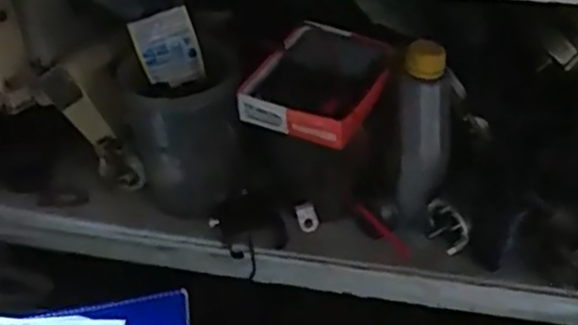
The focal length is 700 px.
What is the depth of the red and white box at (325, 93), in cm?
78.4
